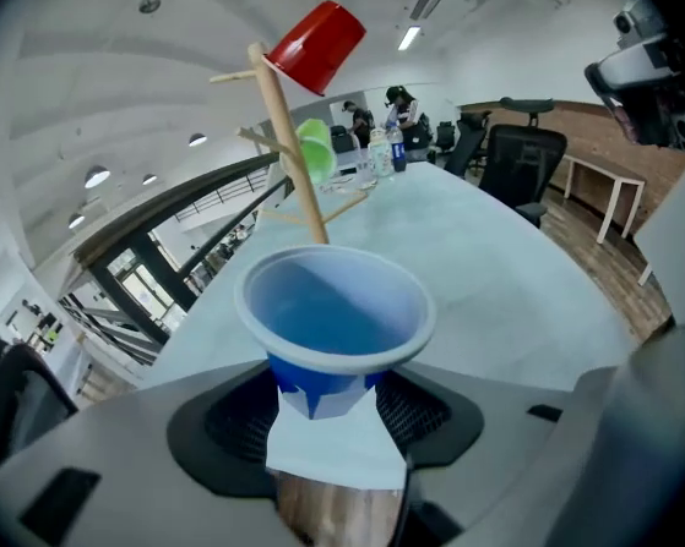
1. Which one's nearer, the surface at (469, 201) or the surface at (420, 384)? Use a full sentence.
In this photo, of the surface at (469, 201) and the surface at (420, 384), the one closer to the camera is the surface at (420, 384).
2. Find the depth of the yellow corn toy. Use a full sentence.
I can't tell, because I don't see any yellow corn toy.
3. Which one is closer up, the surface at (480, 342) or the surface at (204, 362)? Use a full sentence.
Of the surface at (480, 342) and the surface at (204, 362), nearest the camera position is the surface at (480, 342).
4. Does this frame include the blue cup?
yes
